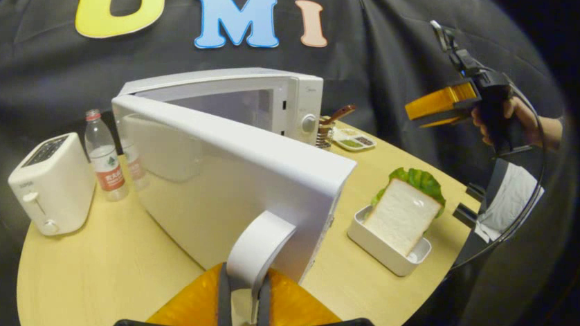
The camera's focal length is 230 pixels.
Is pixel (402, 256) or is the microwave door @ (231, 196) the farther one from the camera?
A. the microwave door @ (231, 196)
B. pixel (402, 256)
B
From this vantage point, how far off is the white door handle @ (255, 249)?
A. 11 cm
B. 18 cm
A
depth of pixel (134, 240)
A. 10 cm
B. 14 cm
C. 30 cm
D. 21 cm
C
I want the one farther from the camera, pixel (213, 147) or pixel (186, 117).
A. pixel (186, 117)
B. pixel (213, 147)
A
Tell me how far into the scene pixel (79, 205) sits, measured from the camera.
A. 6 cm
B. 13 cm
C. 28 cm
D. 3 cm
C
